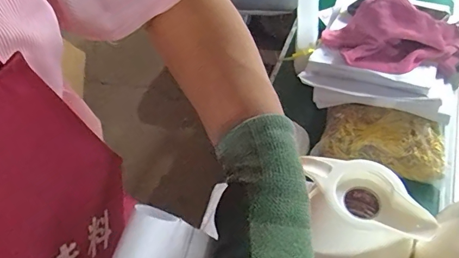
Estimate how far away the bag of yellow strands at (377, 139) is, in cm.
67.9
